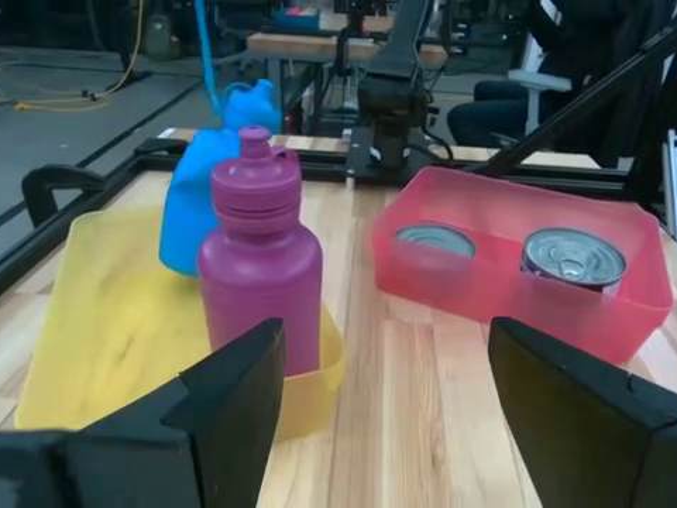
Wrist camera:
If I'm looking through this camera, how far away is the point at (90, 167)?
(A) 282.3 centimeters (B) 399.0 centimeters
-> A
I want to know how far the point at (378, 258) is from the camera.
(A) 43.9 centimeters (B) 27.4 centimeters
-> A
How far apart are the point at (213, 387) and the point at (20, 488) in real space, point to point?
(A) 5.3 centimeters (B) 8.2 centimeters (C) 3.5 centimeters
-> C
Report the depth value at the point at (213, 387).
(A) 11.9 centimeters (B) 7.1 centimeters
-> B
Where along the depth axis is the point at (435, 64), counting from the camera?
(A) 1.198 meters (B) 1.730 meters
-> B
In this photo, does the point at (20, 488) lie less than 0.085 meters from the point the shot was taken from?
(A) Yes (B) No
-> A
